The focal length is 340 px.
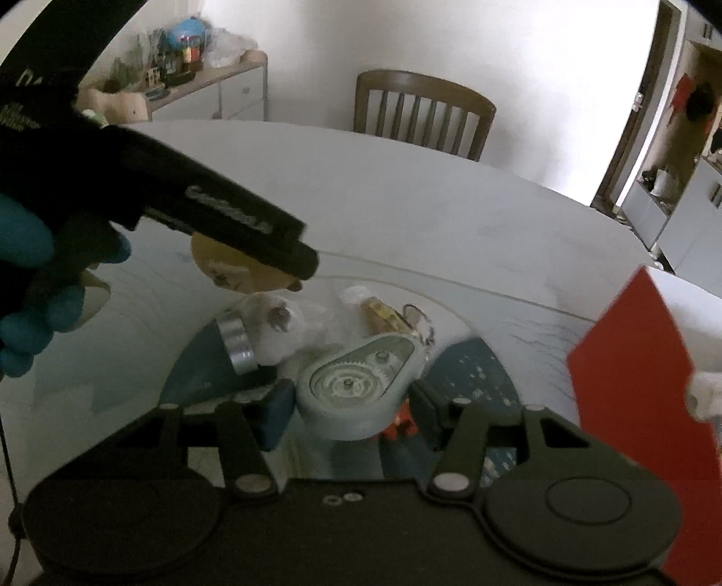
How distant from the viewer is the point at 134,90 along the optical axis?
626mm

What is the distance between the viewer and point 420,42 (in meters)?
0.795

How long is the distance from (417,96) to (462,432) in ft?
3.687

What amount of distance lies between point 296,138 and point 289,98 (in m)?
0.777

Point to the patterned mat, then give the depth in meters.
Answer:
[474, 374], 0.224 meters

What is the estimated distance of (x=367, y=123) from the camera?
1031 mm

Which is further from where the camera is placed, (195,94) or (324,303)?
(195,94)

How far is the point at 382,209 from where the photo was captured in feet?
1.129

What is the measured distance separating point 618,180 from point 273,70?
2.829m

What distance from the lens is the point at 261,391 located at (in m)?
0.198

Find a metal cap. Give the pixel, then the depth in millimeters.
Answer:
(238, 345), 190 millimeters

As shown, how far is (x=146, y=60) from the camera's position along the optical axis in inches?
25.65

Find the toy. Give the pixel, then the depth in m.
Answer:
(235, 271), 0.181 m

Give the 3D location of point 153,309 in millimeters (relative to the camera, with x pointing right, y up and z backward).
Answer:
(-159, 0, -231)

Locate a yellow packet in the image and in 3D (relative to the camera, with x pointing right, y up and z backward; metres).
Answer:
(393,316), at (0.026, -0.005, -0.229)

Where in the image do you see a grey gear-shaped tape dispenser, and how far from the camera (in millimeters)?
[361, 383], 141 millimeters

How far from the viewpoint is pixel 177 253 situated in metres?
0.275

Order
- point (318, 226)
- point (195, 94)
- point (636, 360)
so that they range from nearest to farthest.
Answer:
point (636, 360) → point (318, 226) → point (195, 94)

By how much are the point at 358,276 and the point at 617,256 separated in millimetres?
379

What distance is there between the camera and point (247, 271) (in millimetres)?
180

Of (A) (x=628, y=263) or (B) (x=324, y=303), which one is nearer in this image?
(B) (x=324, y=303)

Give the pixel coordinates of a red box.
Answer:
[641, 406]

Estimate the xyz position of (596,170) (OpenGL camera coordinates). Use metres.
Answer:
(0.887, 0.510, -0.920)
